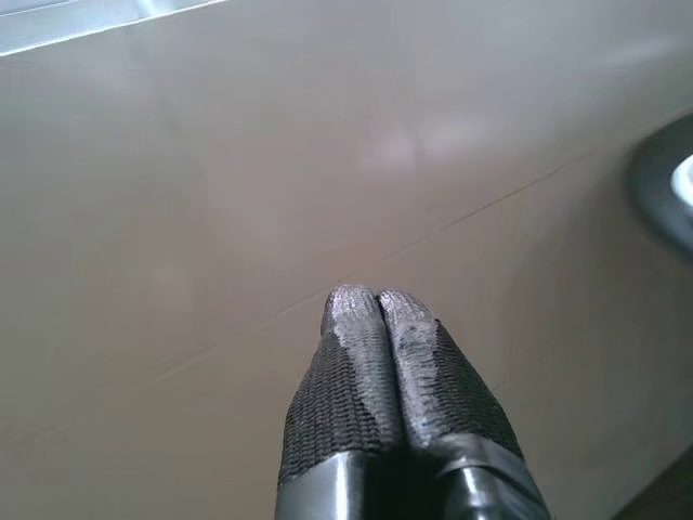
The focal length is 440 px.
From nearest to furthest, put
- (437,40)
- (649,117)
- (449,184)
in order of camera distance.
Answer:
(437,40), (449,184), (649,117)

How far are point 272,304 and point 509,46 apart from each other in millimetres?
349

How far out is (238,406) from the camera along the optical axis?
0.408 metres

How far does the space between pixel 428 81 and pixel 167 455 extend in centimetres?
41.5

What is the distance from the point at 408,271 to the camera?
1.496 ft

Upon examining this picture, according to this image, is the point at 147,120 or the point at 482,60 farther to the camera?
the point at 482,60

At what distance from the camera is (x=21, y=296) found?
1.024ft

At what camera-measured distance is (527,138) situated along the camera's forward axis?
484mm

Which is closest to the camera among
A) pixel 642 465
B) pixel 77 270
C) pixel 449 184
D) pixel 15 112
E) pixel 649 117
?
pixel 15 112

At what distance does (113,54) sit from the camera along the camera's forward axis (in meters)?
0.302

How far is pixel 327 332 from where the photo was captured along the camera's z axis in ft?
0.252

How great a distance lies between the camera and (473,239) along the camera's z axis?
484mm

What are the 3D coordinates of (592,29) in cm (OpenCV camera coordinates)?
(27.0, -25.6, 48.8)

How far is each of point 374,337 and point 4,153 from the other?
328mm

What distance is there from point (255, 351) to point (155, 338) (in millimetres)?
86

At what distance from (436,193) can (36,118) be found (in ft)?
1.103

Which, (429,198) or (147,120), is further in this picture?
(429,198)

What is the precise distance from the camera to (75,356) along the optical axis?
0.337 m

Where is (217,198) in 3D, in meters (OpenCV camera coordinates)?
(-0.107, -0.049, 0.354)

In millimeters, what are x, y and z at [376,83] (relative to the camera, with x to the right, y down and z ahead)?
(23, -156, 390)

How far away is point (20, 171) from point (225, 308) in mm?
175

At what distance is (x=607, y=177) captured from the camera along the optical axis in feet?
1.829

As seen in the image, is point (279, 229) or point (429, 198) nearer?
point (279, 229)
